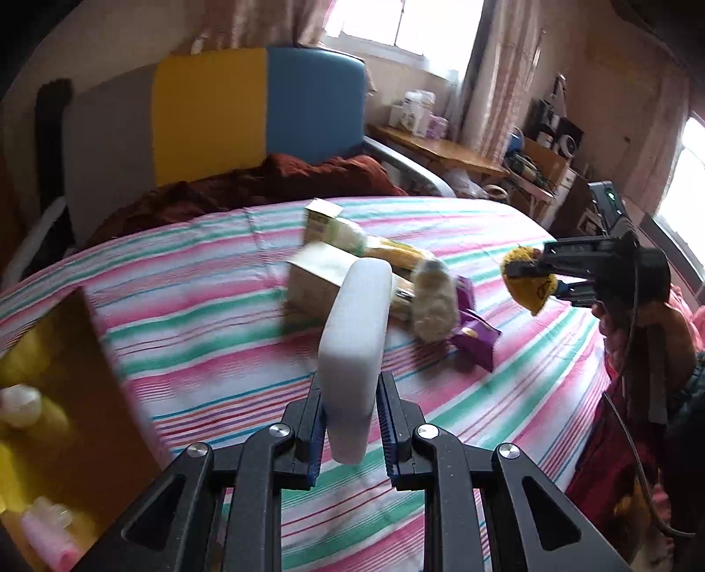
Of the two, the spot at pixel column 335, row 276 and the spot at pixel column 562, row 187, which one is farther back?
the spot at pixel column 562, row 187
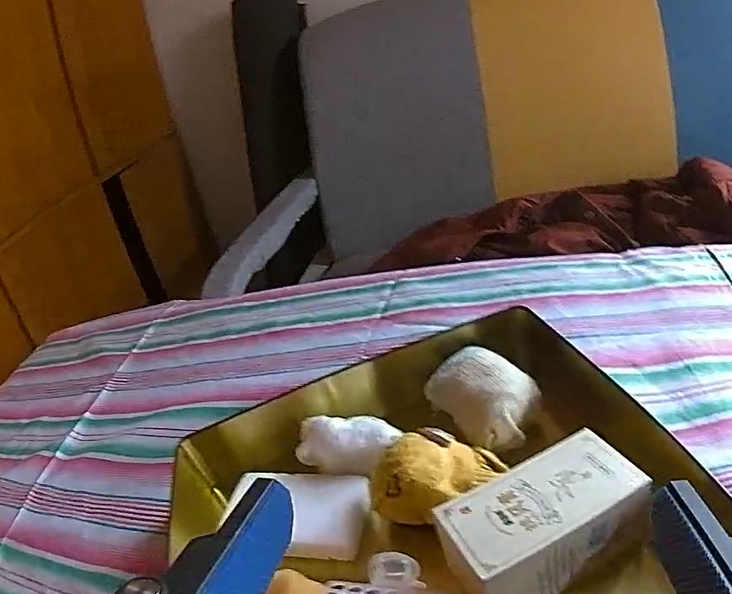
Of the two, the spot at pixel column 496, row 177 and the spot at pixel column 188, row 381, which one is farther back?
the spot at pixel column 496, row 177
